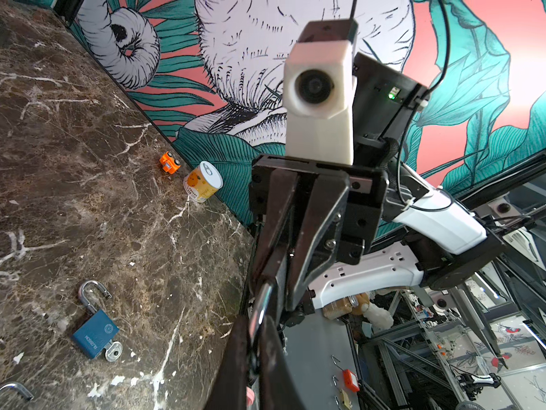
Prompt: If the gripper must avoid moving toward the grey padlock at (12, 385), should it shift right or left in the camera image?
Response: right

Prompt: If a tool must reach the grey padlock at (12, 385) from the side not facing the blue padlock at (94, 336), is that left or right, from the camera's view?
Response: left

